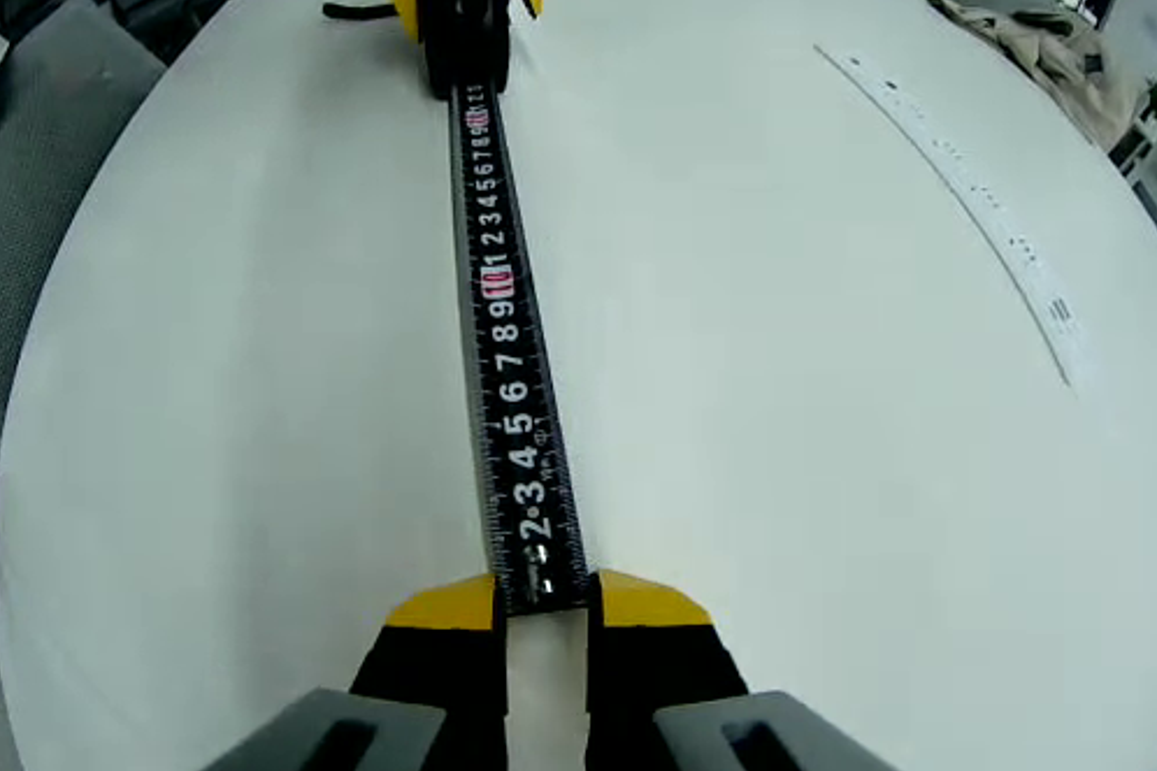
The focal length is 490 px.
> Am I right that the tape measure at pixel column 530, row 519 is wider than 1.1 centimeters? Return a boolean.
true
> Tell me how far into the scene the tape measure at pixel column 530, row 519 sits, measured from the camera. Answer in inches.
5
